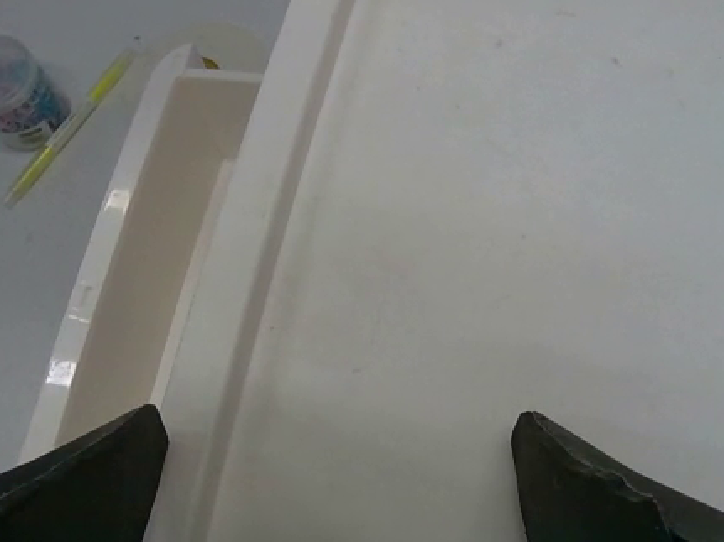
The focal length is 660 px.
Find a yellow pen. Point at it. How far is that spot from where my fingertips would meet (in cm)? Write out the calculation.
Where the fingertips would meet: pixel (337, 425), depth ≈ 14.9 cm
Yellow pen: pixel (123, 61), depth ≈ 50.3 cm
Forward = object depth − fingertip depth = 50.3 − 14.9 = 35.4 cm
Right of the fingertips ≈ -18.0 cm
Down from the fingertips ≈ -24.1 cm
Distance = √(forward² + right² + down²) = √(35.4² + (-18.0)² + (-24.1)²) = 46.5 cm
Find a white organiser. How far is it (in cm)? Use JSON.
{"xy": [578, 182], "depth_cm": 16.7}
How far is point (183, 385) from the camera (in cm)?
15.4
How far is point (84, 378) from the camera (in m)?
0.28
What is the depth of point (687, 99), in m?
0.17
